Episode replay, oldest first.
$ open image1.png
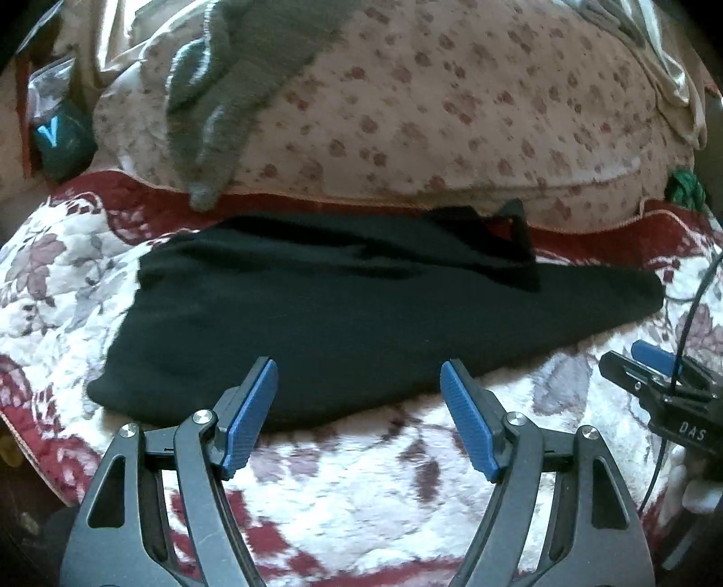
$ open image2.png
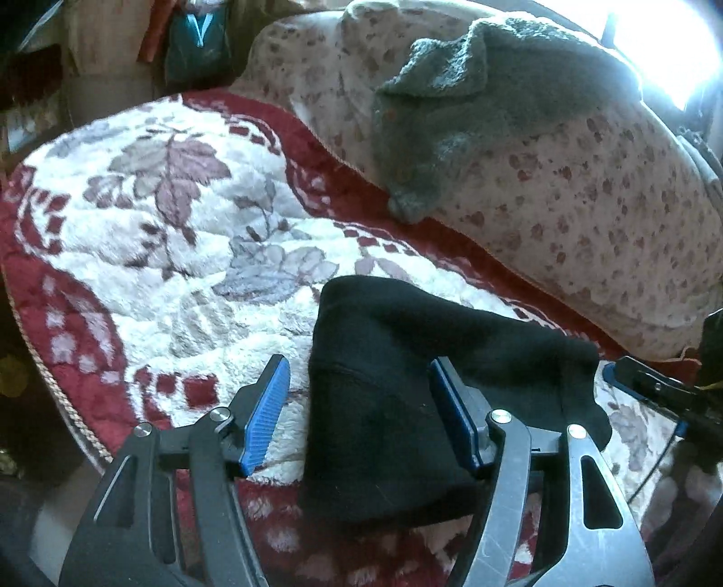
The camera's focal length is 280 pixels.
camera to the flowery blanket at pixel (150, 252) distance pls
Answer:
Along the camera's viewing axis, the flowery blanket at pixel (150, 252) is 21.1 centimetres out.
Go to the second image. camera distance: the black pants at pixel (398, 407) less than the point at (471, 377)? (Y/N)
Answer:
Y
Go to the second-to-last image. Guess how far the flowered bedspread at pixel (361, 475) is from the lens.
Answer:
The flowered bedspread at pixel (361, 475) lies at roughly 14.1 centimetres from the camera.
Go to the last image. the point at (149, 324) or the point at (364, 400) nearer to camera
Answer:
Of the point at (149, 324) and the point at (364, 400), nearest the camera position is the point at (364, 400).
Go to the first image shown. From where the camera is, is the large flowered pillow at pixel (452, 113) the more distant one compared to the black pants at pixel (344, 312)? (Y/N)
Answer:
Y
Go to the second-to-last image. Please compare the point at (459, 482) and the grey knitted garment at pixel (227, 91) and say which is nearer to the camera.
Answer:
Between the point at (459, 482) and the grey knitted garment at pixel (227, 91), the one more in the foreground is the point at (459, 482).
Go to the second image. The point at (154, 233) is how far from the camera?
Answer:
Relative to the camera, the point at (154, 233) sits at a depth of 21.4 centimetres.
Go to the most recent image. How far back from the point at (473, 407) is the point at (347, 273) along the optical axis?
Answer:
Relative to the point at (473, 407), the point at (347, 273) is further back by 22.0 centimetres.
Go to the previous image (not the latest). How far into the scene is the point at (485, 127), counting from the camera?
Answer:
The camera is separated from the point at (485, 127) by 35.0 centimetres.
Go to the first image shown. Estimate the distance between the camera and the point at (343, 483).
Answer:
From the lens, the point at (343, 483) is about 13.7 centimetres away.
